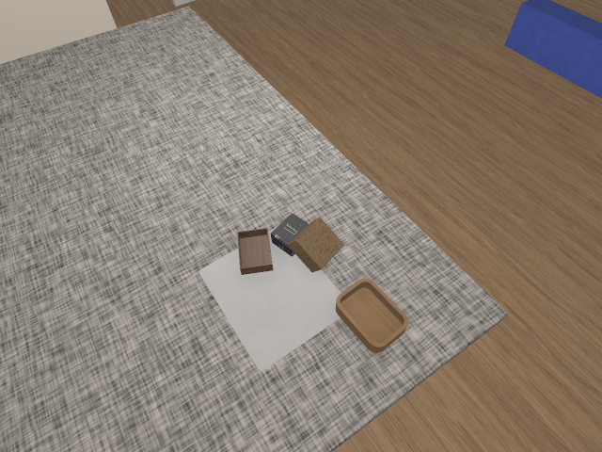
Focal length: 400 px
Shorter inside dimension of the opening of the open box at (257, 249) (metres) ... 0.064 metres
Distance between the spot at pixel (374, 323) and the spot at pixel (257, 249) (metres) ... 0.300 metres
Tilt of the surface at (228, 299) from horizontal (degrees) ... 0 degrees
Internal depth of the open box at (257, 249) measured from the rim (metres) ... 0.024 metres
